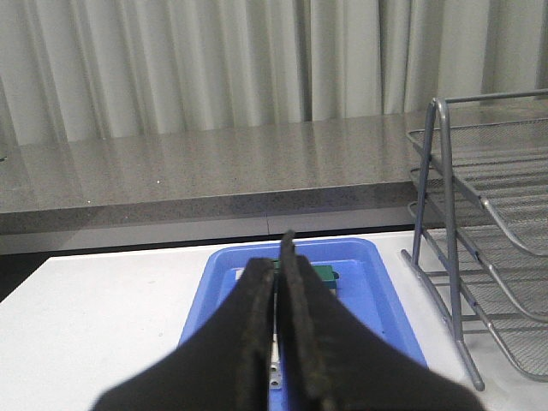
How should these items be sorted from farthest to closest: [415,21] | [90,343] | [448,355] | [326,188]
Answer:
[415,21] > [326,188] > [90,343] > [448,355]

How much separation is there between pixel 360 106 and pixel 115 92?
721 millimetres

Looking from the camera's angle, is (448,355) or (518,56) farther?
(518,56)

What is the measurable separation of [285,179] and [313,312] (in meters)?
0.707

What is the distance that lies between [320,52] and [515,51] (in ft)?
1.799

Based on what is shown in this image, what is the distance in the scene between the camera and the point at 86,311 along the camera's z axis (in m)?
0.617

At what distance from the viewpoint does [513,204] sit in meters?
0.463

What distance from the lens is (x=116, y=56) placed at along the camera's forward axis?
121.5 centimetres

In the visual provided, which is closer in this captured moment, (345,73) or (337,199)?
(337,199)

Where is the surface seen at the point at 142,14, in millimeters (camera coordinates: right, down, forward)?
(-352, -459, 1127)

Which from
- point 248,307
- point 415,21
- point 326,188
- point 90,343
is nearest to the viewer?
point 248,307

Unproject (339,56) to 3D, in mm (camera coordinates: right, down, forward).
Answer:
(185, -371, 1206)

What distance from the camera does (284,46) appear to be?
1.173m

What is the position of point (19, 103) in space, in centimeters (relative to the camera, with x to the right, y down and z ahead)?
(-76.7, -25.0, 127.1)

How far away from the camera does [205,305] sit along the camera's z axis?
0.559m

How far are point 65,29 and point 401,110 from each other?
99.6 centimetres

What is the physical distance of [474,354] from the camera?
1.535 ft

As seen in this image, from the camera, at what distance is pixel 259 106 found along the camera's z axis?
122.8 centimetres

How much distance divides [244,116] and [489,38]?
71.4cm

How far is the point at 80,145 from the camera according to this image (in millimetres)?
1266

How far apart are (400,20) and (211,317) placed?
120.1 cm

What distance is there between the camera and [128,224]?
770 millimetres
